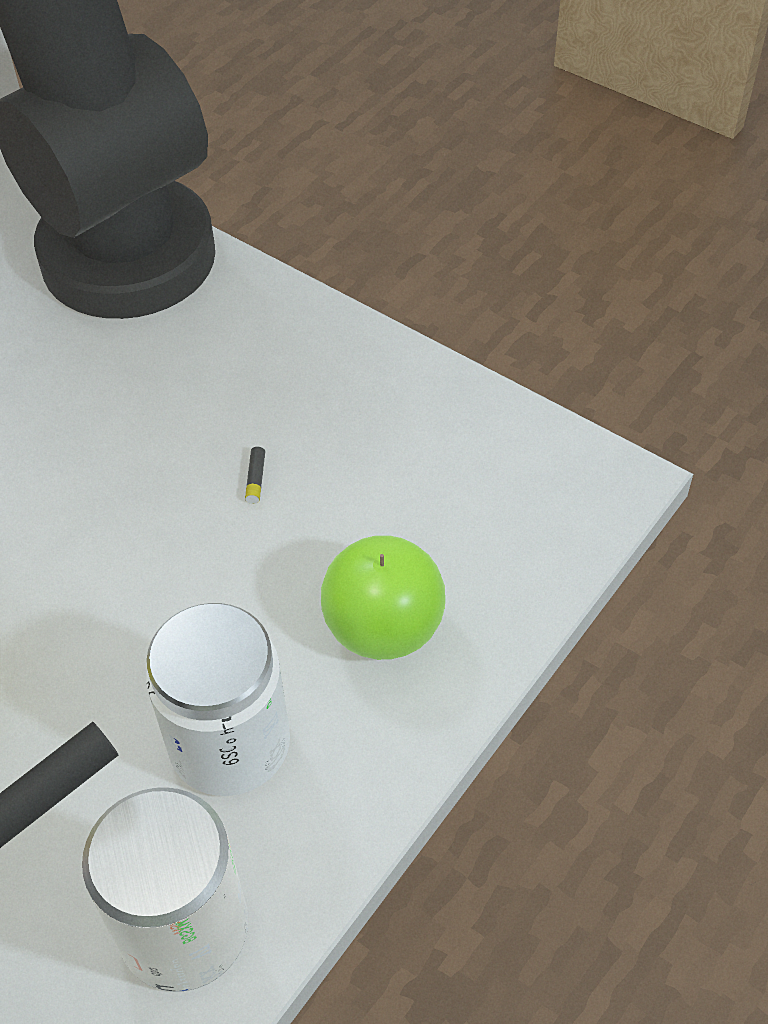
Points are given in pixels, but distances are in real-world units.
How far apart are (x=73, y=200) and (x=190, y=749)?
0.414 metres

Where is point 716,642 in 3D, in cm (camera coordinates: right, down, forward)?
(38.6, 15.2, 156.8)

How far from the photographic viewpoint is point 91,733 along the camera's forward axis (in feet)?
2.233

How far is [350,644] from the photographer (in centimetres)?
83.7

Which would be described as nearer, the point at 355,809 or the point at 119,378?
the point at 355,809

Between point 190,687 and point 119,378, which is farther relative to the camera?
point 119,378

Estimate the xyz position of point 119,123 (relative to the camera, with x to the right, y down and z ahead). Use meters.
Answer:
(-0.186, -0.273, 0.950)

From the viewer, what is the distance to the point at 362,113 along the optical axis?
2.162 m

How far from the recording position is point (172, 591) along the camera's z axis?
904mm

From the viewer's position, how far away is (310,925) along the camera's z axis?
2.518 ft

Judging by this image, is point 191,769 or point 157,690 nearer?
point 157,690

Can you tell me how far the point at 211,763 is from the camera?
2.541ft

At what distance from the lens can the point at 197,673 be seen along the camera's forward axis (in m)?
0.741

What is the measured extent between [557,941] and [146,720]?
0.681 meters

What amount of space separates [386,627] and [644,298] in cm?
120.3

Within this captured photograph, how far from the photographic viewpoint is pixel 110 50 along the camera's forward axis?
3.048 ft

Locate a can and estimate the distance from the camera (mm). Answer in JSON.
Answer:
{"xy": [167, 888], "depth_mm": 668}

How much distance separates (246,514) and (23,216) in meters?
0.374

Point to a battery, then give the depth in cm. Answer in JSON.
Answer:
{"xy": [255, 475], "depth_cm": 94.9}
